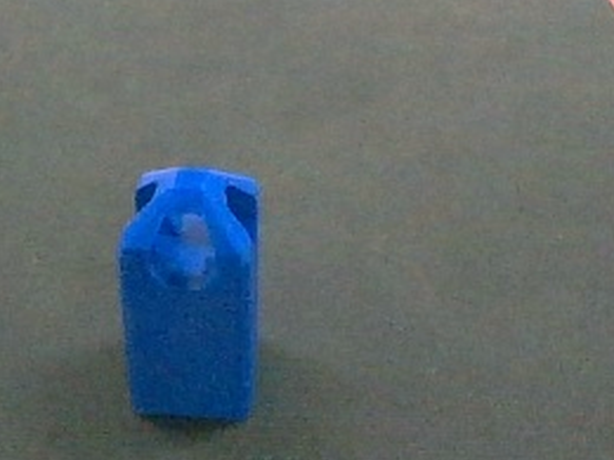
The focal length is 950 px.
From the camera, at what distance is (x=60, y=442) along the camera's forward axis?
1.154 ft

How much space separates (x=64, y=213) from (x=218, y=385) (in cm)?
15.8

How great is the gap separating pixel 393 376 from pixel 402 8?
0.383 metres

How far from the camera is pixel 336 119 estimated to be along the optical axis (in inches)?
21.79

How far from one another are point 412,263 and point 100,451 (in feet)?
0.554

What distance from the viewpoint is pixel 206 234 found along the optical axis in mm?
321

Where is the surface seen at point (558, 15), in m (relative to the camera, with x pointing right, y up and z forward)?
(0.185, 0.159, 0.694)

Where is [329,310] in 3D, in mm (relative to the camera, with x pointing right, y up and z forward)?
(9, -34, 415)

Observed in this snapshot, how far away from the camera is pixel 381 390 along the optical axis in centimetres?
37.9

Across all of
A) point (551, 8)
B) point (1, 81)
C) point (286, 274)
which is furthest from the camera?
point (551, 8)

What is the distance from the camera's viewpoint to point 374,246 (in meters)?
0.454

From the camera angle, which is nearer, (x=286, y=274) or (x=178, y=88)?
(x=286, y=274)

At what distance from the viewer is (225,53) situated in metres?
0.617

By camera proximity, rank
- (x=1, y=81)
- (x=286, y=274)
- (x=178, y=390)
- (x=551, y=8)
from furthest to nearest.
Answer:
1. (x=551, y=8)
2. (x=1, y=81)
3. (x=286, y=274)
4. (x=178, y=390)

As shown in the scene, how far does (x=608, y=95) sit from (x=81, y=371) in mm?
376

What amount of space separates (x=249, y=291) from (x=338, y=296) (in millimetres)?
100

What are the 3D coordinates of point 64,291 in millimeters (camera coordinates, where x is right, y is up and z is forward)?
(-106, -27, 417)

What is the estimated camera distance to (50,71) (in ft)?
1.929

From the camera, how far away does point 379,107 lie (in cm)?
56.7

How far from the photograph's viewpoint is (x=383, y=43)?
0.642 meters

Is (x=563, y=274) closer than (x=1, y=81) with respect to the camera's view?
Yes

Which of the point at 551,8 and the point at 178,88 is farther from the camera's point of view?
the point at 551,8

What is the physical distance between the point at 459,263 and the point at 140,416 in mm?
166
